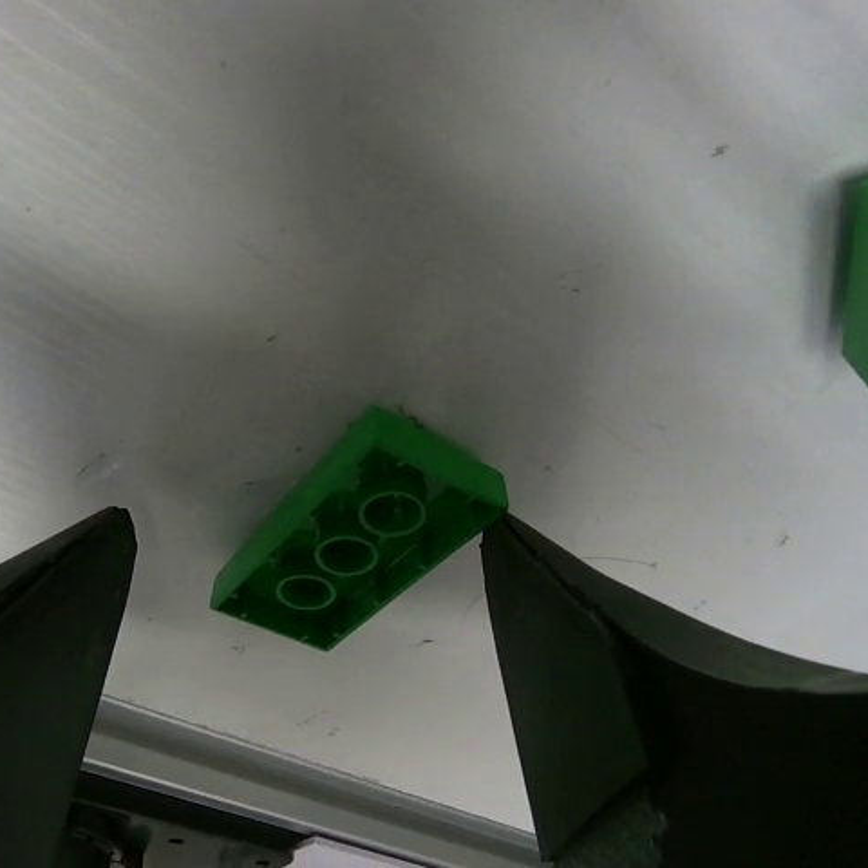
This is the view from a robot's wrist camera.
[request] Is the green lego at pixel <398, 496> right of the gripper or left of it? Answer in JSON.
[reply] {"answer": "right"}
